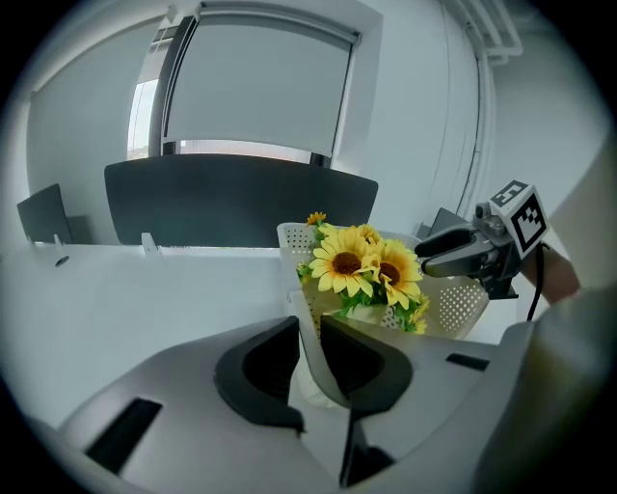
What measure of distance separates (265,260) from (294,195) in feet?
0.600

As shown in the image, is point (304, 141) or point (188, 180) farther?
point (304, 141)

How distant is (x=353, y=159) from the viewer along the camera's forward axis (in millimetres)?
467

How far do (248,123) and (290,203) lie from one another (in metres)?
0.396

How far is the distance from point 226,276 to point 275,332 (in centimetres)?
27.7

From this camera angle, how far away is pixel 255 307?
0.250m

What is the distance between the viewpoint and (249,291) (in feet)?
0.913

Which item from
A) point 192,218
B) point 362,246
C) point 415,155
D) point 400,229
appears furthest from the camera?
point 400,229

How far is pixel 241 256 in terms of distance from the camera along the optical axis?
0.371 m

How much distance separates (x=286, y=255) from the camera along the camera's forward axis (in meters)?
0.151

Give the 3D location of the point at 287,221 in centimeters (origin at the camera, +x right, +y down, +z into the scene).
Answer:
(-5.2, -6.7, 37.5)

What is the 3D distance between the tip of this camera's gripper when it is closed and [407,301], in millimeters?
110

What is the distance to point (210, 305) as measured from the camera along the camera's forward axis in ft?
0.744

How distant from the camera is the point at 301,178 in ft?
1.082

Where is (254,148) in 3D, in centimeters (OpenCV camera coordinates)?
(-23.5, -43.6, 54.7)

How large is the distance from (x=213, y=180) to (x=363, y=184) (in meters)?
0.386

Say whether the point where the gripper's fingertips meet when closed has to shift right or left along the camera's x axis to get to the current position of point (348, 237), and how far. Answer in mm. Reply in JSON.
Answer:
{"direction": "right", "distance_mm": 46}

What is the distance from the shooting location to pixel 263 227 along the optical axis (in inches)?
14.36

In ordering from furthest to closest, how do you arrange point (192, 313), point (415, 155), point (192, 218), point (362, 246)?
point (415, 155), point (192, 218), point (192, 313), point (362, 246)

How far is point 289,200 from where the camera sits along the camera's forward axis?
348 millimetres

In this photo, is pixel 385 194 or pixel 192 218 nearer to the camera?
pixel 192 218

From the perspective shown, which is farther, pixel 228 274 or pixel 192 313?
pixel 228 274

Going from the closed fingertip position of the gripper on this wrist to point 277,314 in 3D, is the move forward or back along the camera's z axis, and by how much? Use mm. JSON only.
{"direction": "forward", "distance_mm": 137}

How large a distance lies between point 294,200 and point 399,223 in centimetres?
55.8

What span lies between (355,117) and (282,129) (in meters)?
0.278

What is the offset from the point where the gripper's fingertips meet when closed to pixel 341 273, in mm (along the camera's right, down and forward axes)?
(32, -23, 56)

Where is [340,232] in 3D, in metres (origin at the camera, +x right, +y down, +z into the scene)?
(0.045, -0.020, 0.193)
